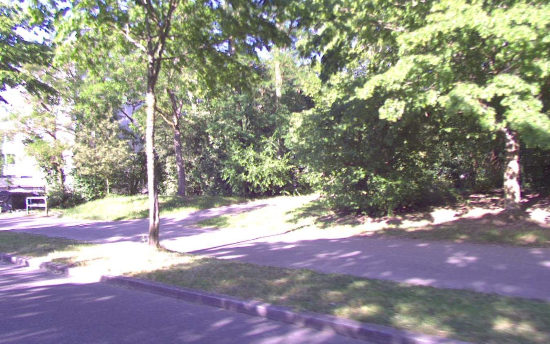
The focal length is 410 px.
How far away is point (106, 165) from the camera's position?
77.4 ft

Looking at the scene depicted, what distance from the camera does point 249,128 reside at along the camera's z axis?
2751 centimetres

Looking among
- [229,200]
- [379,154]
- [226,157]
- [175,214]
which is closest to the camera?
[379,154]

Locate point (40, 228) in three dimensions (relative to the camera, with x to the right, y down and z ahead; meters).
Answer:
(-9.76, 2.27, 16.38)

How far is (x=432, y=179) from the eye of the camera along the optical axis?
14.2m

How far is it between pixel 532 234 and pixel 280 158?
16075mm

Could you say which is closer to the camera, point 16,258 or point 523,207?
point 16,258

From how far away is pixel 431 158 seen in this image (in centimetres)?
1516

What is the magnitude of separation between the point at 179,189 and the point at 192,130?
407cm

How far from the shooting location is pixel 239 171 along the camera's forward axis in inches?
846

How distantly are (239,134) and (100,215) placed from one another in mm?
9311

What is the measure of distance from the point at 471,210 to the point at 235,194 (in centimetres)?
1251

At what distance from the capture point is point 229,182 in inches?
826

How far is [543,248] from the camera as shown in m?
8.34

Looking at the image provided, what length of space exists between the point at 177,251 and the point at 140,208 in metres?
11.4

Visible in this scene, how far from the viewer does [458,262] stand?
7324mm

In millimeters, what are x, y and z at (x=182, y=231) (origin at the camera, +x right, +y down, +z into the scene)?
(-3097, 1943, 13450)

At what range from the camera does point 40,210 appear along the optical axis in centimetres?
2614

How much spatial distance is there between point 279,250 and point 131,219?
10702mm

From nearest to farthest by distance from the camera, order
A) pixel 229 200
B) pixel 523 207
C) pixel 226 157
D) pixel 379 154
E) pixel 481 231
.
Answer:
pixel 481 231 → pixel 523 207 → pixel 379 154 → pixel 229 200 → pixel 226 157

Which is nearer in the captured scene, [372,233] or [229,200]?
[372,233]

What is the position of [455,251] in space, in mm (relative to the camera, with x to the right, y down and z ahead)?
(3607, 1558, 8281)

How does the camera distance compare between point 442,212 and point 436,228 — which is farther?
point 442,212
